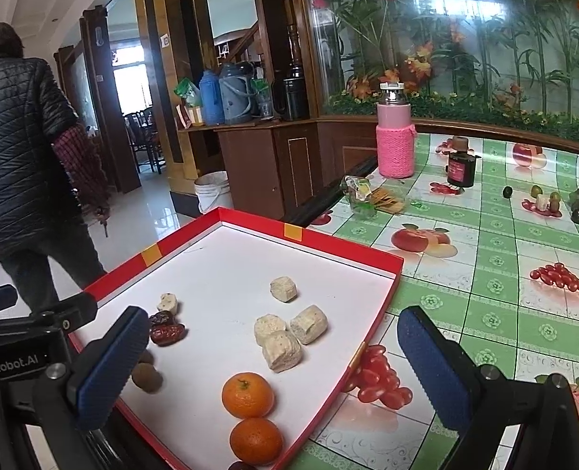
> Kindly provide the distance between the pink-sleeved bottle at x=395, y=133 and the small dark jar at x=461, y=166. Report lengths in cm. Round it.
14
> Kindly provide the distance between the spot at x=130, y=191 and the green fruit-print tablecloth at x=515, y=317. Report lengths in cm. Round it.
385
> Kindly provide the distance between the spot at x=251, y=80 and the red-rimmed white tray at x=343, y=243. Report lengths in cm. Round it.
153
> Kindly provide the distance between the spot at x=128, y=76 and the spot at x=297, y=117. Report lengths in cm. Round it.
380
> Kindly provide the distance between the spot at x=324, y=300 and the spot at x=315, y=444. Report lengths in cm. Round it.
14
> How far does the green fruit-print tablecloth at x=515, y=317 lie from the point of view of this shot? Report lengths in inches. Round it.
8
